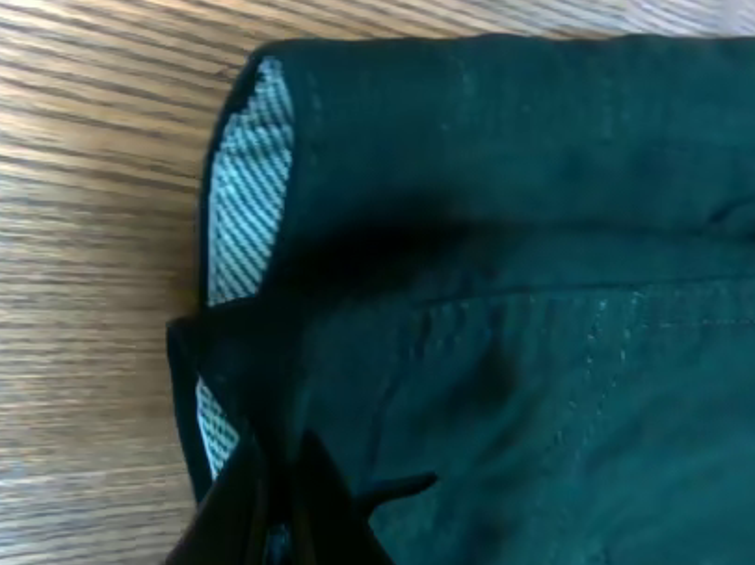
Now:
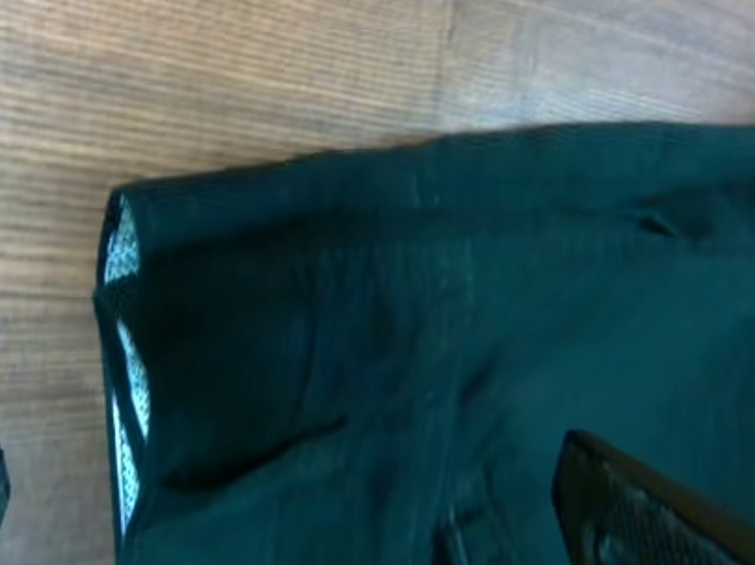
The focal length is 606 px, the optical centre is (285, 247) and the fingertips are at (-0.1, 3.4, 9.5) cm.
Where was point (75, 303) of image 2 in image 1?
[186, 195]
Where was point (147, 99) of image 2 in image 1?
out of view
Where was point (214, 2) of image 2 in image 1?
out of view
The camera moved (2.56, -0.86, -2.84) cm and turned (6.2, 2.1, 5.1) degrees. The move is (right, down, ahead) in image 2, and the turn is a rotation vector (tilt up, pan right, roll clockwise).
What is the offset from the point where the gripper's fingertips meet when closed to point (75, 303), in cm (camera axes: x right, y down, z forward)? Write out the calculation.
Same point in image 1: (186, 195)
Lens distortion: small
Corrected for the turn = (186, 195) rotated by (-6.2, -2.1, -5.1) degrees = (162, 271)
Parallax in x = 162 − 75 = 87 px
Pixels from centre = 162 − 285 = -123 px
Depth = (focal length × move right − pixels from centre × move ahead) ÷ parallax = (606 × 2.56 − (-123) × (-2.84)) ÷ 87 = (1551.36 − 349.32) ÷ 87 = 1202.04 ÷ 87 = 13.8 cm
Right of the camera = (x − centre x) × depth ÷ focal length = (75 − 285) × 13.8 ÷ 606 = -4.8 cm
Down from the camera = (y − centre y) × depth ÷ focal length = (303 − 247) × 13.8 ÷ 606 = 1.3 cm
From the fingertips = (right, down, depth) − fingertips = (-4.8, 1.3, 13.8) − (-0.1, 3.4, 9.5) = (-4.7, -2.1, 4.3) cm
If I closed now, would that point be between the fingertips? no
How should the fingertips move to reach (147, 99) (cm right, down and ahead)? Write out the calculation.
Same point in image 1: out of view, so can't triangulate
Estimated depth ≈ 14.2 cm
Right of the camera = (x − centre x) × depth ÷ focal length = (147 − 285) × 14.2 ÷ 606 = -3.2 cm
Down from the camera = (y − centre y) × depth ÷ focal length = (99 − 247) × 14.2 ÷ 606 = -3.5 cm
From the fingertips = (right, down, depth) − fingertips = (-3.2, -3.5, 14.2) − (-0.1, 3.4, 9.5) = (-3.1, -6.9, 4.7) cm
If I closed now, would that point be between the fingertips? no
